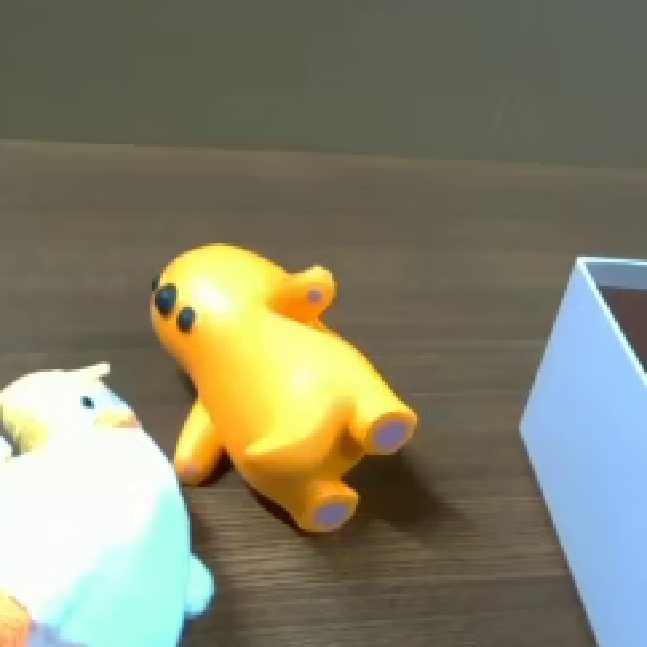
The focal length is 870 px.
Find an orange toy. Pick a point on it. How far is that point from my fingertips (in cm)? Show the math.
Where the fingertips would meet: at (298, 630), depth: about 9.5 cm
Orange toy: at (295, 410), depth: about 30.6 cm
Ahead = object depth - fingertip depth = 30.6 - 9.5 = 21.1 cm
Right of the fingertips: about -0.3 cm
Down from the fingertips: about -0.3 cm
Distance = sqrt(ahead^2 + right^2 + down^2) = sqrt(21.1^2 + (-0.3)^2 + (-0.3)^2) = 21.1 cm
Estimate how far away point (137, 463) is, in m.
0.255
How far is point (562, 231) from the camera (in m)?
0.571
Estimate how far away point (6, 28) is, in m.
0.547
